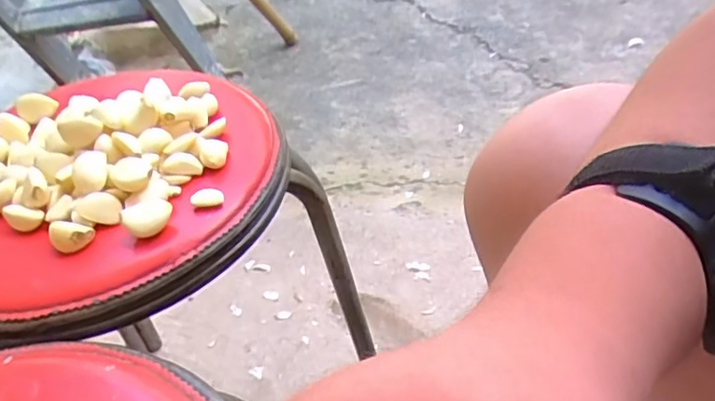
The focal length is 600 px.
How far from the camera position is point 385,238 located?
976 mm

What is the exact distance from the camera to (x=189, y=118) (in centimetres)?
44.6

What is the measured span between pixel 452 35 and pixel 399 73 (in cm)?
18.6

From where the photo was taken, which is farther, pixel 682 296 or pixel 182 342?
pixel 182 342

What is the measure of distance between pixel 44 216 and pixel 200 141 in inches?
4.47

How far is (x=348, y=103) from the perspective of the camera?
1.350 metres

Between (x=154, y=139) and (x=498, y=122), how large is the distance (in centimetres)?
95.6

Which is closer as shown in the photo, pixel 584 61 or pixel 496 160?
pixel 496 160

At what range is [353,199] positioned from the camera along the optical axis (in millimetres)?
1067

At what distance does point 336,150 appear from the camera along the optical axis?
1.239 metres

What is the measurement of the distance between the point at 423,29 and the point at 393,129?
16.77 inches

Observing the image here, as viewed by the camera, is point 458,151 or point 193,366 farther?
point 458,151

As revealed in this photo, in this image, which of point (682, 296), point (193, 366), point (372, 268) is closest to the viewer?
point (682, 296)

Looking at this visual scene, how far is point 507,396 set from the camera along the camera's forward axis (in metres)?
0.131

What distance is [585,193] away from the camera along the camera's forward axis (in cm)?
21.4

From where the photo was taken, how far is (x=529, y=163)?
327mm

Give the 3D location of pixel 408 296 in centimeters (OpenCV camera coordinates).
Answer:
(7.5, 14.1, 88.4)

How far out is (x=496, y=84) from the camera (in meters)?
1.336

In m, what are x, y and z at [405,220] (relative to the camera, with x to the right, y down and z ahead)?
(0.080, 0.034, 1.004)

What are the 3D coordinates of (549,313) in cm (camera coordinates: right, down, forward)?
(5.2, 3.1, 16.3)

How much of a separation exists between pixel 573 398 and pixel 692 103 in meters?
0.145

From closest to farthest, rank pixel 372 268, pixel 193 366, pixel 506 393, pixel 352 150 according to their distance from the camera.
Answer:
pixel 506 393 < pixel 193 366 < pixel 372 268 < pixel 352 150

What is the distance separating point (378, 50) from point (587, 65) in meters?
0.489
